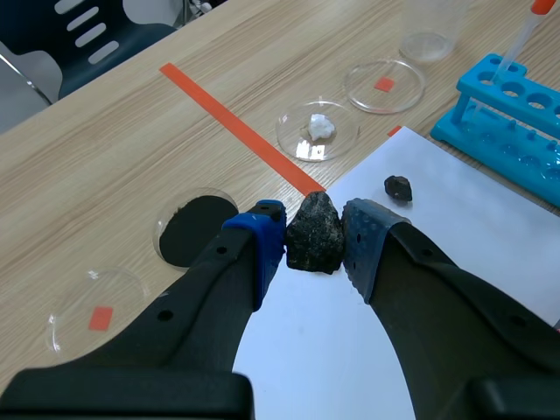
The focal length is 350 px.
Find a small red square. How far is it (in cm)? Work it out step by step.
Location: (101, 315)
Edge pixels: (98, 330), (103, 307)
Apparent span = sqrt((103 - 98)^2 + (330 - 307)^2) = 24 px
Actual span ≈ 2.0 cm
Distance = focal length * actual span / apparent span = 350 * 2.0 / 24 = 29.2 cm
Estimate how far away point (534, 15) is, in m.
0.24
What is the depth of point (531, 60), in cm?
40.0
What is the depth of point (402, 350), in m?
0.11
